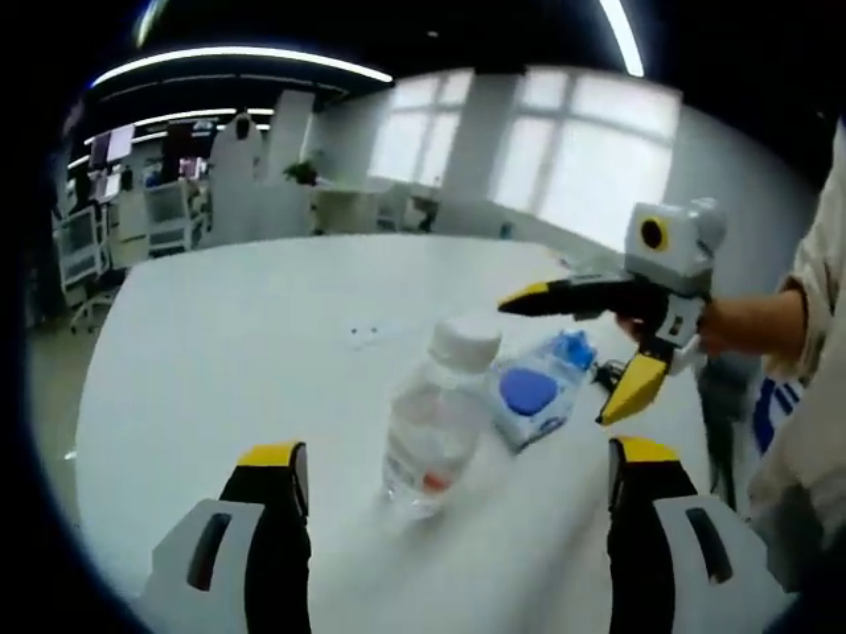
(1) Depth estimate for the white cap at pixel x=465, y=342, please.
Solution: Close to 12.6 centimeters.
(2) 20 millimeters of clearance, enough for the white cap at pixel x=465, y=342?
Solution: no
